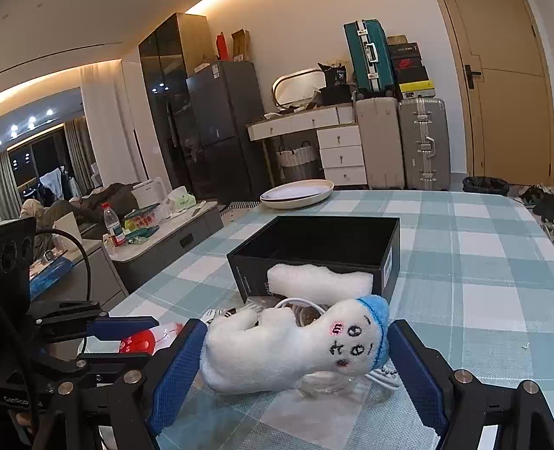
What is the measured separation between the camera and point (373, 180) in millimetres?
1902

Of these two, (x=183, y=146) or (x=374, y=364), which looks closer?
(x=374, y=364)

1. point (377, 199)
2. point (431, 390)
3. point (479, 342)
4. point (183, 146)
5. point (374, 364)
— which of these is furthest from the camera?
point (183, 146)

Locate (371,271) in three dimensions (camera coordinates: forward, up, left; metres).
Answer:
(0.209, -0.038, -0.080)

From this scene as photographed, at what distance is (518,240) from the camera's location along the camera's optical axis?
29.0 cm

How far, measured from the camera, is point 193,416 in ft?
0.59

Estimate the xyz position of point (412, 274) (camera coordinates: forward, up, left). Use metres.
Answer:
(0.300, -0.060, -0.173)

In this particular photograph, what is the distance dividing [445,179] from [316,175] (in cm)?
108.2

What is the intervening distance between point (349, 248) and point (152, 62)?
3401mm

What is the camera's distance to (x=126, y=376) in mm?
67

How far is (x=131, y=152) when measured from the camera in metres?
3.29

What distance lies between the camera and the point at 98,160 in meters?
2.94

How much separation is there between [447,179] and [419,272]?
167.2cm

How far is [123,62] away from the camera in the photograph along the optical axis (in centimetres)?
265.7

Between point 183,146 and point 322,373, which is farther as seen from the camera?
point 183,146

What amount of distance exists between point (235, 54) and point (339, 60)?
47.52 inches

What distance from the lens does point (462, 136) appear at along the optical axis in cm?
174.2

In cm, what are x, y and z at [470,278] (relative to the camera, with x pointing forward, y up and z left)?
(25.6, -6.1, -23.9)

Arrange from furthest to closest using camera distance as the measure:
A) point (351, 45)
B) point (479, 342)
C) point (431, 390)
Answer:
point (351, 45), point (479, 342), point (431, 390)

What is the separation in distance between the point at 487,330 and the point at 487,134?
2291 millimetres

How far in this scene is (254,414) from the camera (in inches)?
6.88

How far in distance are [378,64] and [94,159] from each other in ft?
12.27
